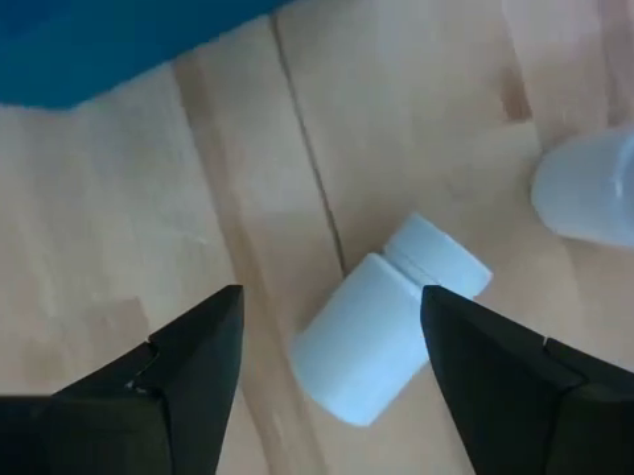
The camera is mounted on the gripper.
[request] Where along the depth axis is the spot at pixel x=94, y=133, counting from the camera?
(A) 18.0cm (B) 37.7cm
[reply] (A) 18.0cm
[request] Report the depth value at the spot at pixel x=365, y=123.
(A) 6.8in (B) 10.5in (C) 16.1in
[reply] (A) 6.8in
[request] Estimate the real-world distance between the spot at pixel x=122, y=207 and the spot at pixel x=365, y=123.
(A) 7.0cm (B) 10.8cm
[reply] (B) 10.8cm
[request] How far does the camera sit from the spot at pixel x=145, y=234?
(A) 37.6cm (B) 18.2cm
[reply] (B) 18.2cm
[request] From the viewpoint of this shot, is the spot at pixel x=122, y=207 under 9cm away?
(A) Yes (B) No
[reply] (B) No
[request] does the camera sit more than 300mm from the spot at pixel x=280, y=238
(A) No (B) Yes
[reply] (A) No
